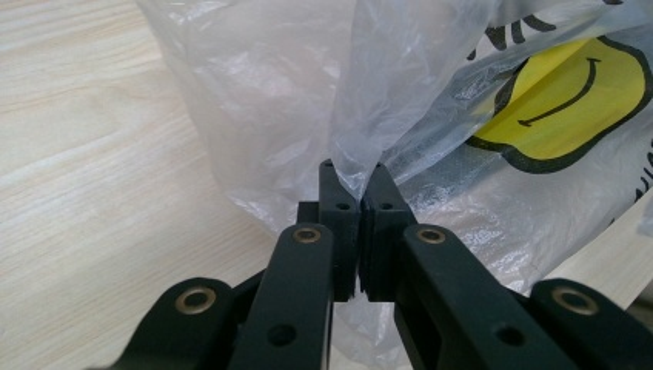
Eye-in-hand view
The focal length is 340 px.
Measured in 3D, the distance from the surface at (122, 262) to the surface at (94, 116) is 7.4 centimetres.
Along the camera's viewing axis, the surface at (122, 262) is 14.8 centimetres out.
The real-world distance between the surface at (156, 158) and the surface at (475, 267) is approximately 15.4 centimetres.
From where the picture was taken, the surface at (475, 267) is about 6.5 centimetres away.
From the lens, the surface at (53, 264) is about 14.2 centimetres away.
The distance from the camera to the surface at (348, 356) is 15.9 centimetres.
